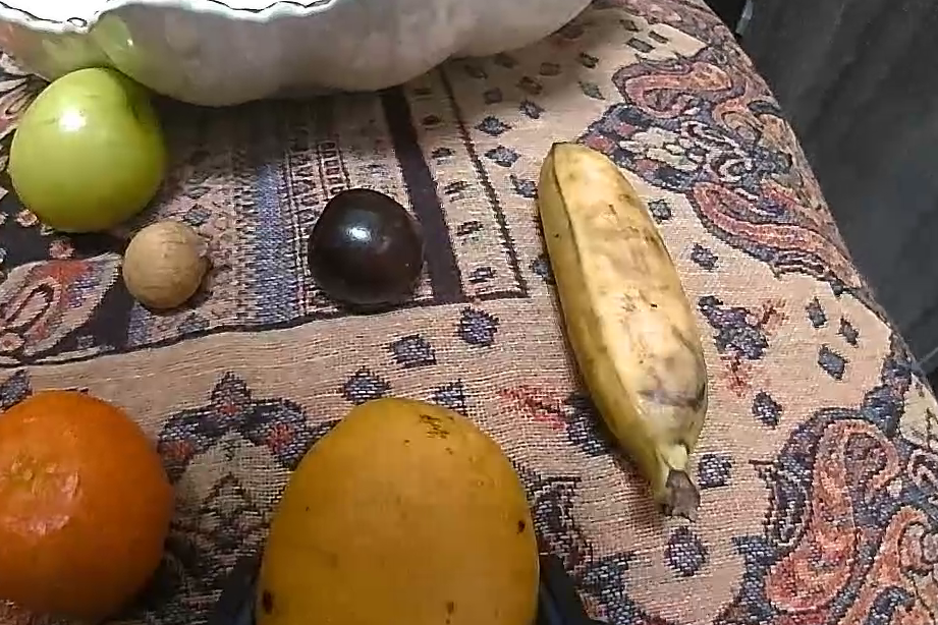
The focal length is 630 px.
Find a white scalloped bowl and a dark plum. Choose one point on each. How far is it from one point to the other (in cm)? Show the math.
White scalloped bowl: pixel (284, 32), depth ~ 13.1 cm
Dark plum: pixel (365, 247), depth ~ 14.3 cm
Difference across the image ~ 5.7 cm
Depth difference = 14.3 - 13.1 = 1.2 cm
Straight-line distance = sqrt(difference across the image**2 + depth difference**2) = sqrt(5.7**2 + 1.2**2) = 5.8 cm
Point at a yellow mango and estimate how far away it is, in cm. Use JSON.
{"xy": [400, 603], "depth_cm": 9.1}
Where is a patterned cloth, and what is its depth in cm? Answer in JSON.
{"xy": [844, 520], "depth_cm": 12.8}
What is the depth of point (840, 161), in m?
0.373
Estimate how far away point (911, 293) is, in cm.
42.2
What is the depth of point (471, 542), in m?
0.096
